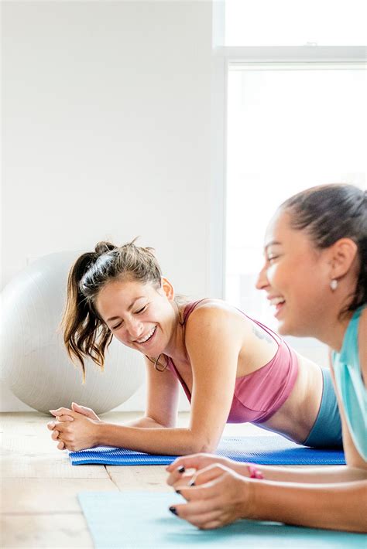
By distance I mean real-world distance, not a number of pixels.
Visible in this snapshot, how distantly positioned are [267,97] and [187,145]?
24.5 inches

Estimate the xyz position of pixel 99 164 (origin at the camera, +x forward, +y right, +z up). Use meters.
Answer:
(4.08, -0.42, 0.55)

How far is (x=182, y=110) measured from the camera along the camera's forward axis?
4129 mm

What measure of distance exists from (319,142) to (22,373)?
209 centimetres

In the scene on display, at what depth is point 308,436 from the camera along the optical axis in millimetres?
2660

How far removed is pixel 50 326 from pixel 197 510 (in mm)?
2055

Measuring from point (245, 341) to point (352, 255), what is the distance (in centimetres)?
92

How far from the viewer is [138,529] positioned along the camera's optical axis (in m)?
1.54

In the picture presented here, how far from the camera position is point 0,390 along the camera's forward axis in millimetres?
3973

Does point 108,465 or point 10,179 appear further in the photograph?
point 10,179

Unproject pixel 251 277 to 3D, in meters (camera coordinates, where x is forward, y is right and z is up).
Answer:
(4.43, 0.36, -0.02)

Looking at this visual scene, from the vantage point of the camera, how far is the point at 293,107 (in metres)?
4.46

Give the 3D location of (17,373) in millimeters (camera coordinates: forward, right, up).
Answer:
(3412, -687, -412)

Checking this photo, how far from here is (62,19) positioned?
13.3ft

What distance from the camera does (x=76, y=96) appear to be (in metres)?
4.07

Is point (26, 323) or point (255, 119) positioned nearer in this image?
point (26, 323)

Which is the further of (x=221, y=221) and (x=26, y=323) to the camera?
(x=221, y=221)

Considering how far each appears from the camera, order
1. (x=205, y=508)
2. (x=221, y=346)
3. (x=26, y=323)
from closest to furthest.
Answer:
(x=205, y=508), (x=221, y=346), (x=26, y=323)

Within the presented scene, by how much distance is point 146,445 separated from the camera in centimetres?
236

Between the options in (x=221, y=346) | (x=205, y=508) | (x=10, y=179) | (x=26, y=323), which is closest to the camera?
(x=205, y=508)

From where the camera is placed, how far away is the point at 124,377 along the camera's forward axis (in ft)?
11.3

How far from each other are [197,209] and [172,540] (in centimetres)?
280

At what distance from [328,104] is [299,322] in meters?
3.16
